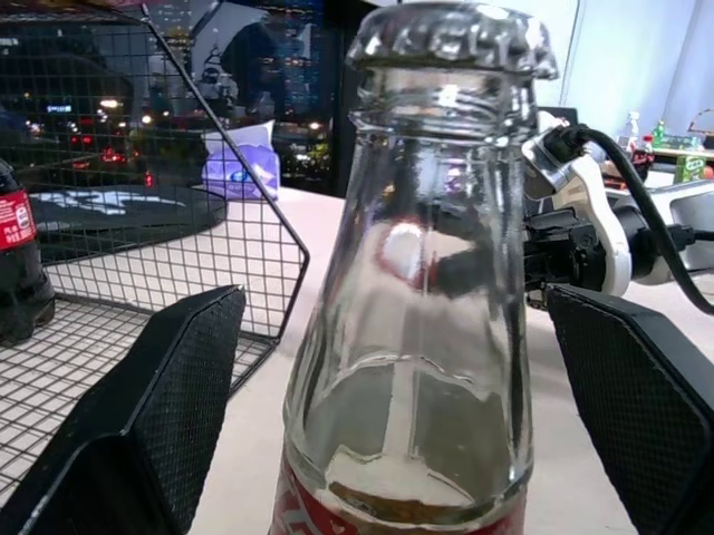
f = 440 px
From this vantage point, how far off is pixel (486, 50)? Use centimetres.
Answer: around 7.1 centimetres
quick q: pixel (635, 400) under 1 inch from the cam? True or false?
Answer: false
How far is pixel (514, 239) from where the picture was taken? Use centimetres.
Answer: around 9.0 centimetres
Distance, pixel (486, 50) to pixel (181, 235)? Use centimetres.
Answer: around 50.1 centimetres
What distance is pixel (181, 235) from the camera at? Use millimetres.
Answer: around 516 millimetres
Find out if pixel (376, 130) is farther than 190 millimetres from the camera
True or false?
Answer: false
